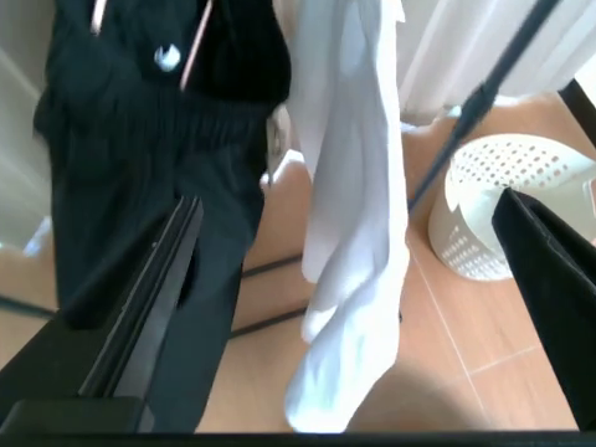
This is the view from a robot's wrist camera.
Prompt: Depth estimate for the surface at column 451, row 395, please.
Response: 1093 mm

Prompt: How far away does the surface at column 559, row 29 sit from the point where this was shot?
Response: 1041 mm

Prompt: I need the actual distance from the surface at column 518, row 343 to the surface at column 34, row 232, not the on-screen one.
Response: 1420 mm

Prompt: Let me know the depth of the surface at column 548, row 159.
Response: 1059 mm

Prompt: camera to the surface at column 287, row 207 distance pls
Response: 1258 mm

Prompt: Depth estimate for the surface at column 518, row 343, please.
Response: 1136 mm

